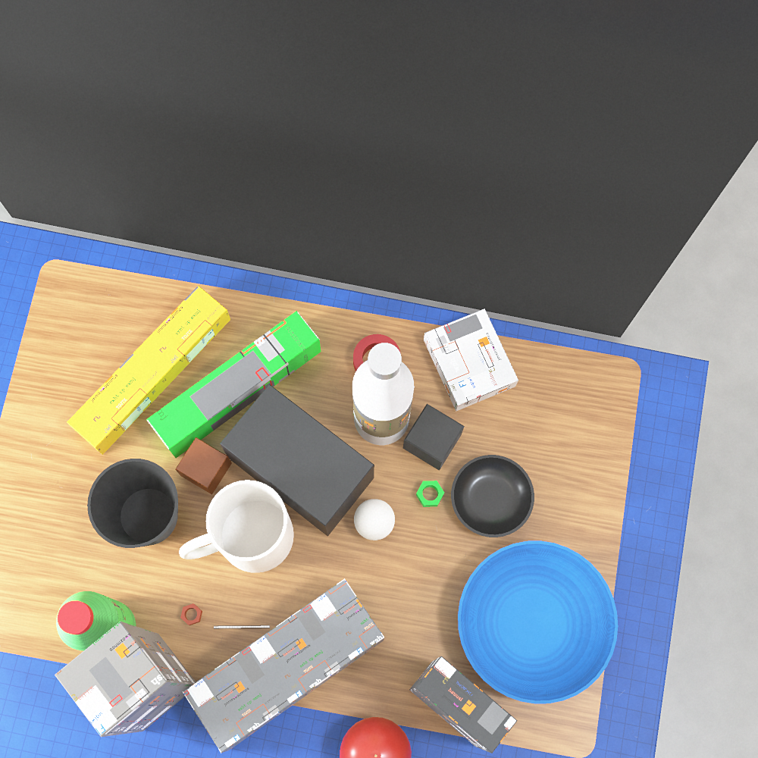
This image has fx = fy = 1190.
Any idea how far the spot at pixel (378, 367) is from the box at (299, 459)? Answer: 0.6 feet.
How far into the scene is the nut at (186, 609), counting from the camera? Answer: 4.0 feet.
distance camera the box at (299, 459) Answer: 3.9 feet.
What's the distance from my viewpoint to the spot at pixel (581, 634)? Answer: 4.0 feet.
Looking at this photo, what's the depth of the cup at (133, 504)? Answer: 4.1 feet.
